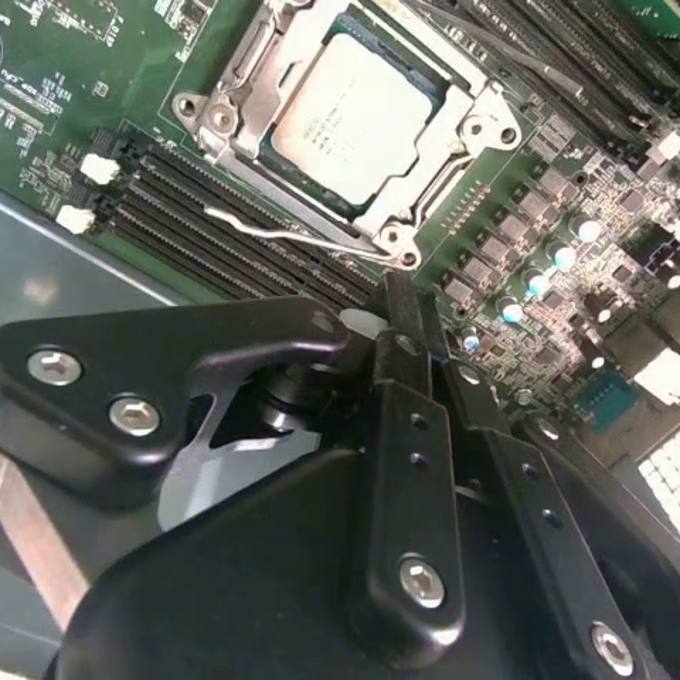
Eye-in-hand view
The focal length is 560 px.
Question: Does the cpu located at [344, 115] fit in 3.2 centimeters of space side to side?
Answer: No

Question: camera to the cpu located at [344, 115] distance pls
Give it in centimeters.
Answer: Approximately 18.4 centimeters

